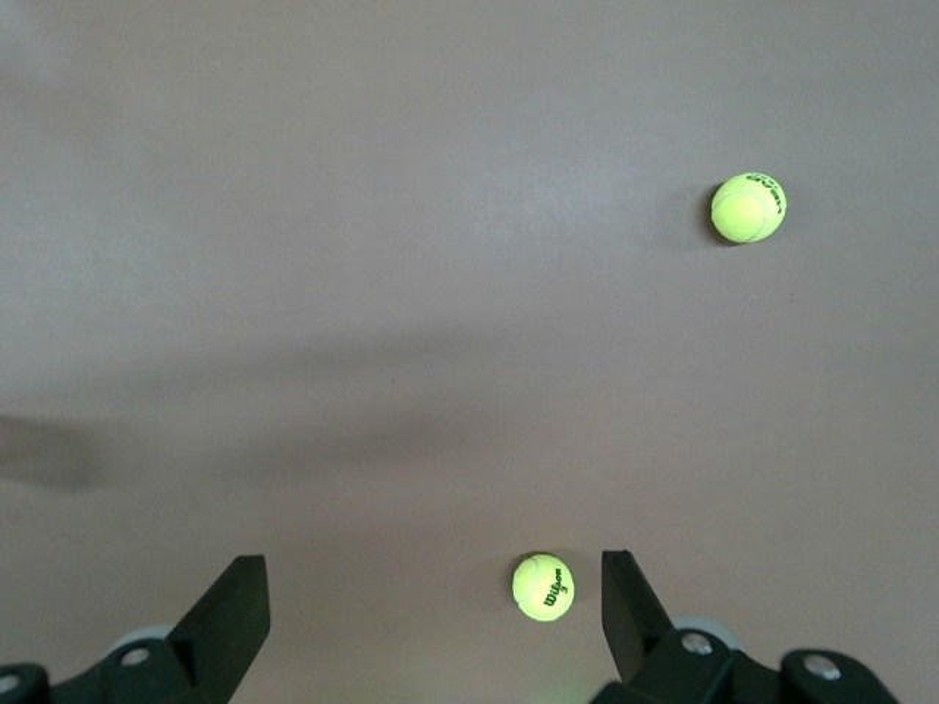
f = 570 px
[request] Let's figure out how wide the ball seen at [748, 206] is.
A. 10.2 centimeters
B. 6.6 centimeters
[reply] B.
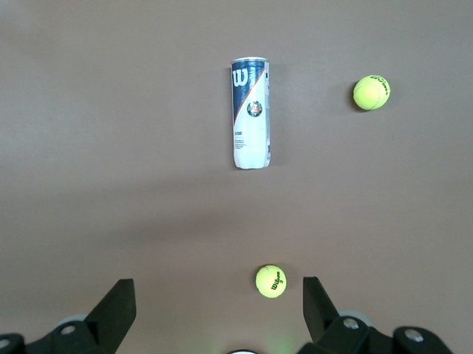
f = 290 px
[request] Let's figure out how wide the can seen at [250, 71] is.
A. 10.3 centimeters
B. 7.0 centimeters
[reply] B.
